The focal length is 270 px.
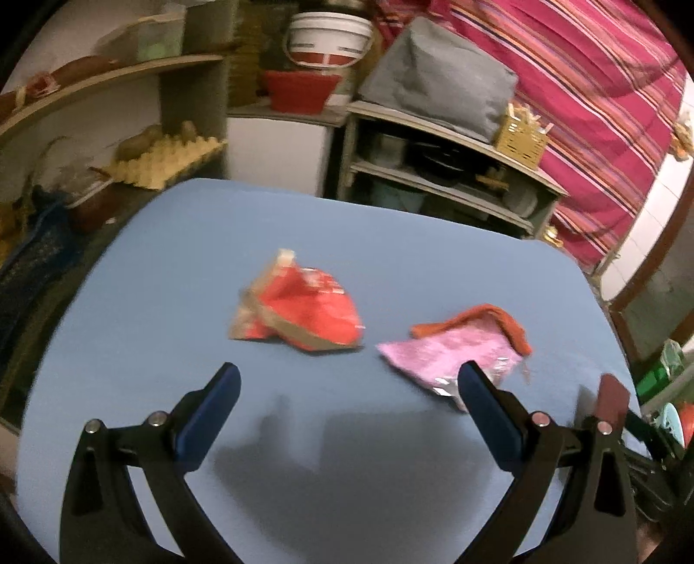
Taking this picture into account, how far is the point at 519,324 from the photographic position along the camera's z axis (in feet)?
0.796

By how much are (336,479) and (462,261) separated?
0.259 metres

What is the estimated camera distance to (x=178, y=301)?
0.196 metres

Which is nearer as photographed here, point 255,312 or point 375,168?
point 255,312

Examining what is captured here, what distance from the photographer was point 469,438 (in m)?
0.157

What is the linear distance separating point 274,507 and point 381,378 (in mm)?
117

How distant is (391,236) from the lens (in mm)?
296

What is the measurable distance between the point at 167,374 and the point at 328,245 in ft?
0.631

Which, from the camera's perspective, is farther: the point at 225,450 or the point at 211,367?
the point at 211,367

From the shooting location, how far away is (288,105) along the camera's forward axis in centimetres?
61.3

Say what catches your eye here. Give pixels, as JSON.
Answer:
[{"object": "pink wrapper", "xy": [451, 354]}]

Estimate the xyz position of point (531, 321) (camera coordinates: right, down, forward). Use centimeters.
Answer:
(20.7, 4.1, 24.9)

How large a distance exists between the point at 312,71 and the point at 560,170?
1.169 metres

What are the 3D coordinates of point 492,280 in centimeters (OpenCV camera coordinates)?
(17.0, -0.6, 28.2)

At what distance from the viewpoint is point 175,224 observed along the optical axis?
0.855ft

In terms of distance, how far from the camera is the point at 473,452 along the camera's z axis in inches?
5.88

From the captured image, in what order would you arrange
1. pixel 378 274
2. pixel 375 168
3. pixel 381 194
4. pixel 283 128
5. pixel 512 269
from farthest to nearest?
pixel 381 194 > pixel 375 168 > pixel 283 128 > pixel 512 269 > pixel 378 274

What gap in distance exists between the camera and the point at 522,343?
21.3 cm
